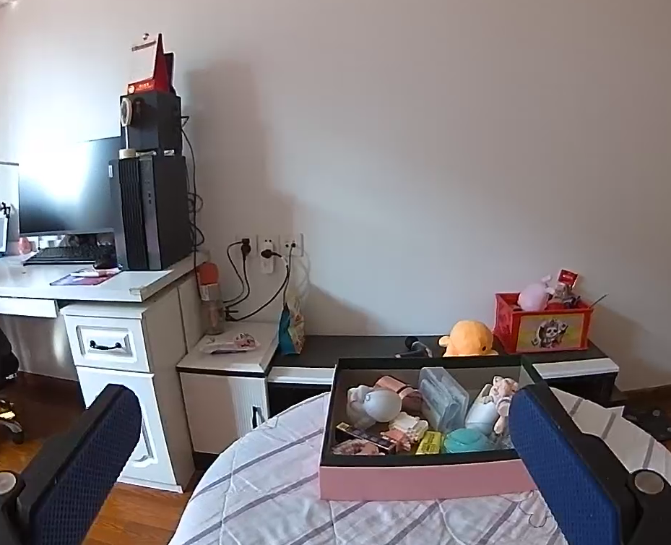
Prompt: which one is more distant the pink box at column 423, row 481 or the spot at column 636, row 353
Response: spot at column 636, row 353

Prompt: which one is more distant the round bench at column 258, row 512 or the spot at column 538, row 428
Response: round bench at column 258, row 512

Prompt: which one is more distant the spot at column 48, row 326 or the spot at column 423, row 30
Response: spot at column 48, row 326

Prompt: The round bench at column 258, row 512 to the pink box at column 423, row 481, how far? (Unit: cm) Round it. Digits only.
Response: 16

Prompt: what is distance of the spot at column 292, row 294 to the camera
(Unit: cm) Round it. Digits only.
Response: 157

